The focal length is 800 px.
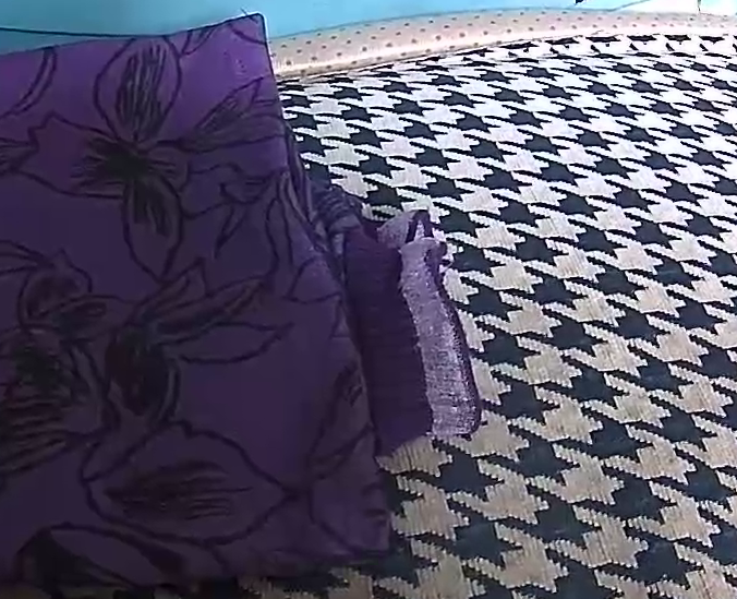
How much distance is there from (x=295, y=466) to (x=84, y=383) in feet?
0.209

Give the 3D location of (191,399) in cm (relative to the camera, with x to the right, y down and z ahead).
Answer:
(-4.8, 2.7, 21.8)

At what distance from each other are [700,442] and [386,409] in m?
0.102

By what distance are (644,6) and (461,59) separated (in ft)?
0.439

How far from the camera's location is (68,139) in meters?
0.300

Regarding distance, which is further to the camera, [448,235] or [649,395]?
[448,235]

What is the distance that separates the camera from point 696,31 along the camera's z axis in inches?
17.54

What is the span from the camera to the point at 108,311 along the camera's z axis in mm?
234

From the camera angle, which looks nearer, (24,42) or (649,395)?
(649,395)

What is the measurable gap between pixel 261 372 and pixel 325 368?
0.71 inches

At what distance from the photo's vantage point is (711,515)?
0.220 meters

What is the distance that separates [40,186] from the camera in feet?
0.905

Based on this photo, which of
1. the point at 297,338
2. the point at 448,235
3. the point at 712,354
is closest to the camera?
the point at 297,338

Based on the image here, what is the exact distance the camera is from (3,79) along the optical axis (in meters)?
0.310

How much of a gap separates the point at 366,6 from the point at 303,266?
0.235 meters

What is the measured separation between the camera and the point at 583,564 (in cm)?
21.3

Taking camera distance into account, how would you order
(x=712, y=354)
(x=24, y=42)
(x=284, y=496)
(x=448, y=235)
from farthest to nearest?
(x=24, y=42) → (x=448, y=235) → (x=712, y=354) → (x=284, y=496)

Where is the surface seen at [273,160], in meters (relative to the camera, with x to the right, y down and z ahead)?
(-0.032, -0.049, 0.279)

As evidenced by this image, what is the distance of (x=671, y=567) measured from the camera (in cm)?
20.7

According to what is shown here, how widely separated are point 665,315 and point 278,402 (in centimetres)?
14.7

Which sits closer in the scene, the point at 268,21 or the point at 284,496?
the point at 284,496

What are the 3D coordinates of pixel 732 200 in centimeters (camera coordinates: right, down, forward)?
(15.7, -4.8, 32.8)

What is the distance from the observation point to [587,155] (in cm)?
35.0
